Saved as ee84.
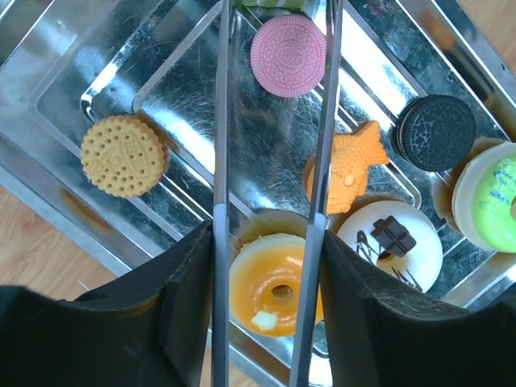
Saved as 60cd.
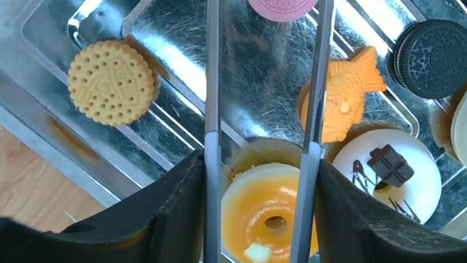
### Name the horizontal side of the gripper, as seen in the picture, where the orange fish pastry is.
right

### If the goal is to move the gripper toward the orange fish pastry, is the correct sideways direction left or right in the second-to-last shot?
right

